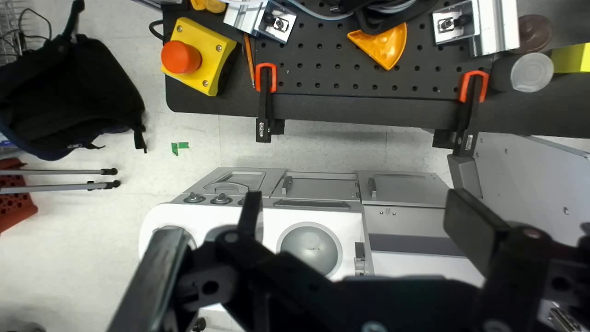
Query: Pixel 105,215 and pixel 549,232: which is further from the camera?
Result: Pixel 105,215
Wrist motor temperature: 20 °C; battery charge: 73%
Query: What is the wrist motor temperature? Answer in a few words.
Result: 20 °C
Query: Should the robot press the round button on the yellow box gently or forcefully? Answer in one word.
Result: Gently
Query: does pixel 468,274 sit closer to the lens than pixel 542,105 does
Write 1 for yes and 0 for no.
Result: 0
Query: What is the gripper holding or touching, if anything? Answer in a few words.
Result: Nothing that can be seen
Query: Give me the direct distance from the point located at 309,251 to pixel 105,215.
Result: 112.3 centimeters
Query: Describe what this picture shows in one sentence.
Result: A downward view from a gripper camera shows a black perforated work surface with clamps and an orange scoop-like item, above a pale floor with a black bag and a white and grey toy-kitchen-like unit.
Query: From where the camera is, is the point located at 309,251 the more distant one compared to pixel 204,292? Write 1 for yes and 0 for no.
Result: 1
